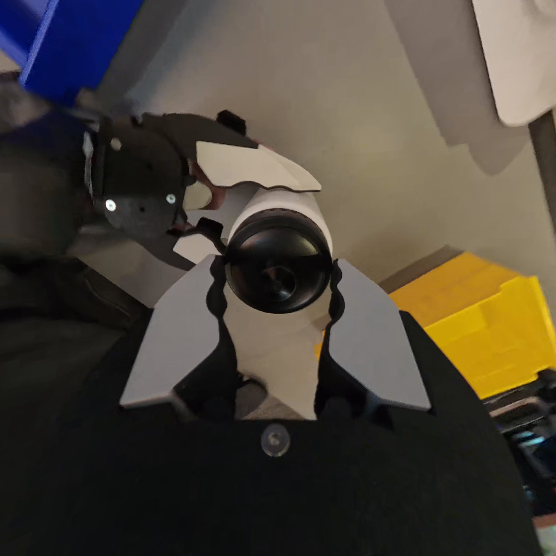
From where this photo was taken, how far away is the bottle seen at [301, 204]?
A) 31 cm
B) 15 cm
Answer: B
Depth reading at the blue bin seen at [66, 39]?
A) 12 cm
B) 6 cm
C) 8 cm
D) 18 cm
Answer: D
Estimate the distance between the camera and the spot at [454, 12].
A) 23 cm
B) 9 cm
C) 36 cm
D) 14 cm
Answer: A
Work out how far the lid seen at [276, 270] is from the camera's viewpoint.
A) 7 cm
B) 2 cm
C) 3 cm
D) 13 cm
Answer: D
